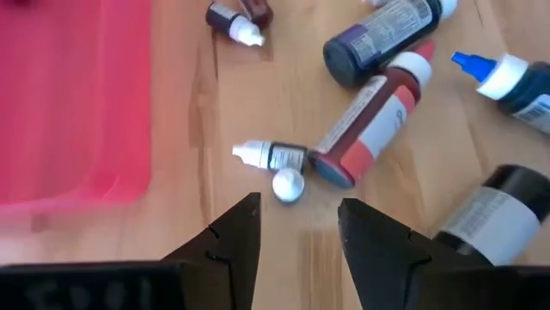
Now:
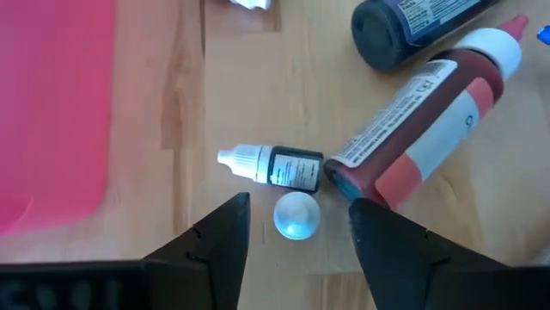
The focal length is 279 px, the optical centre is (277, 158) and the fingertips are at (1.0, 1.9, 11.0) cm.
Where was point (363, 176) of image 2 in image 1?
[332, 159]
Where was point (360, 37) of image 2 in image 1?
[329, 63]
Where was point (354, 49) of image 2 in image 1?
[327, 71]
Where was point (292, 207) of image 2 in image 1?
[284, 176]
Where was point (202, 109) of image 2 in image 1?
[218, 120]
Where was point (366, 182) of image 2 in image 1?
[335, 162]
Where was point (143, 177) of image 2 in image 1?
[177, 169]
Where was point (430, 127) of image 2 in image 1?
[372, 121]
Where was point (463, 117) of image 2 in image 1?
[394, 112]
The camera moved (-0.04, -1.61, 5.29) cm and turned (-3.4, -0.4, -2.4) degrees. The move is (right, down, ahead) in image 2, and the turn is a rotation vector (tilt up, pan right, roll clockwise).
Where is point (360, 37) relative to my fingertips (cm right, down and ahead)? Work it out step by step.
Match in image 1: (329, 63)
Lens distortion: small
Without the rotation = (329, 63) rotated by (3.4, 0.4, 2.4) degrees = (337, 46)
Shift in x = 337 - 360 = -23 px
Pixels from centre = 337 - 277 = 60 px
Depth = (focal length · move right - pixels from centre · move ahead) / shift = (279 · (-0.04) - 60 · 5.29) / (-23) = (-11.16 - 317.4) / (-23) = -328.56 / (-23) = 14.3 cm
Right of the camera = (x - centre x) · depth / focal length = (360 - 277) · 14.3 / 279 = 4.3 cm
Down from the camera = (y - centre y) · depth / focal length = (37 - 158) · 14.3 / 279 = -6.2 cm
From the fingertips = (right, down, depth) - fingertips = (4.3, -6.2, 14.3) - (1.0, 1.9, 11.0) = (3.3, -8.1, 3.3) cm
Between the fingers? no
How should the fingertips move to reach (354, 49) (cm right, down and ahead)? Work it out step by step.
Match in image 1: (327, 71)
Lens distortion: small
Without the rotation = (327, 71) rotated by (3.4, 0.4, 2.4) degrees = (334, 55)
Shift in x = 334 - 354 = -20 px
Pixels from centre = 334 - 277 = 57 px
Depth = (focal length · move right - pixels from centre · move ahead) / shift = (279 · (-0.04) - 57 · 5.29) / (-20) = (-11.16 - 301.53) / (-20) = -312.69 / (-20) = 15.6 cm
Right of the camera = (x - centre x) · depth / focal length = (354 - 277) · 15.6 / 279 = 4.3 cm
Down from the camera = (y - centre y) · depth / focal length = (49 - 158) · 15.6 / 279 = -6.1 cm
From the fingertips = (right, down, depth) - fingertips = (4.3, -6.1, 15.6) - (1.0, 1.9, 11.0) = (3.3, -8.0, 4.6) cm
Between the fingers? no
